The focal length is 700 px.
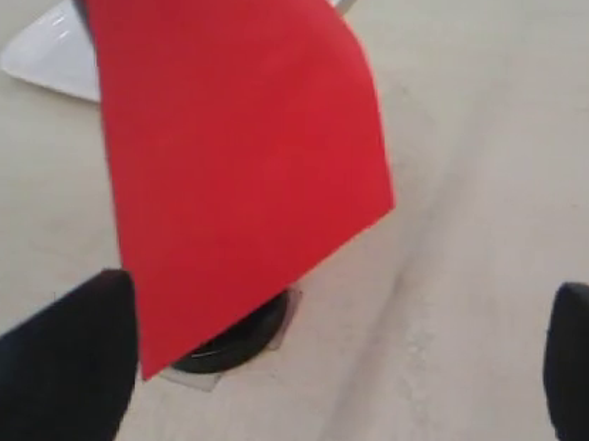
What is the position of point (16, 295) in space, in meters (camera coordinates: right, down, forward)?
(-0.131, 0.035, 0.345)

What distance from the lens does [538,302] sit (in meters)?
0.292

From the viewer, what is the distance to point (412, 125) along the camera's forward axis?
37.4 centimetres

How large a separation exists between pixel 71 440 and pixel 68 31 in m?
0.465

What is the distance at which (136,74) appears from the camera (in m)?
0.203

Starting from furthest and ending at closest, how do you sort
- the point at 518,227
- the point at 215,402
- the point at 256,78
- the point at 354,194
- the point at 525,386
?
1. the point at 518,227
2. the point at 354,194
3. the point at 256,78
4. the point at 215,402
5. the point at 525,386

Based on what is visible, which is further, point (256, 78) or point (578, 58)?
point (578, 58)

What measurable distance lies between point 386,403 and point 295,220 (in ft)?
0.260

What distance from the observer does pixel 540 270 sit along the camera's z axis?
0.302 metres

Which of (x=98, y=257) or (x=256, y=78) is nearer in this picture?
(x=256, y=78)

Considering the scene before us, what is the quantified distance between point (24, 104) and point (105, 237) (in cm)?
14.0

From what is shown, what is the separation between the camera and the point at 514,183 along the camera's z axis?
0.335m

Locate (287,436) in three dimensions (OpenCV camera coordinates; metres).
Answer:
(-0.002, 0.081, 0.276)

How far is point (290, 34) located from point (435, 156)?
14.7cm

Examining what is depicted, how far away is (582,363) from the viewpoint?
0.102m

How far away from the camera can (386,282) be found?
0.312m

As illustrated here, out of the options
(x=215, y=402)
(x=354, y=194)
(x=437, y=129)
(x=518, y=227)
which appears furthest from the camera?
(x=437, y=129)

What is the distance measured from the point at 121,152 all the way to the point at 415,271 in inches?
6.09

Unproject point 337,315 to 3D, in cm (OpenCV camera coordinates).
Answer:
(1.8, 4.1, 30.6)

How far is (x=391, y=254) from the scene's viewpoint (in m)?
0.321

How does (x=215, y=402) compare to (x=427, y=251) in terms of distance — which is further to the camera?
(x=427, y=251)

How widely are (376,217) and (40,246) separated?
0.176 m

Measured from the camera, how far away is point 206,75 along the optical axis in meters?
0.218
